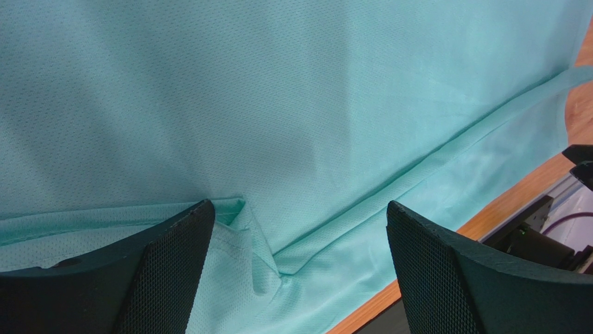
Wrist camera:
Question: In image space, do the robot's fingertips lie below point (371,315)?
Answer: No.

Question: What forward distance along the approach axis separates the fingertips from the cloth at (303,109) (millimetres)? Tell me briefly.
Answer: I'd say 46 millimeters.

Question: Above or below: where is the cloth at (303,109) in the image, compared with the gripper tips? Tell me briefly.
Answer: In the image, the cloth at (303,109) is above the gripper tips.

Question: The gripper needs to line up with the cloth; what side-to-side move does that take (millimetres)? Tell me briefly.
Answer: I'd say 2 millimeters to the right.

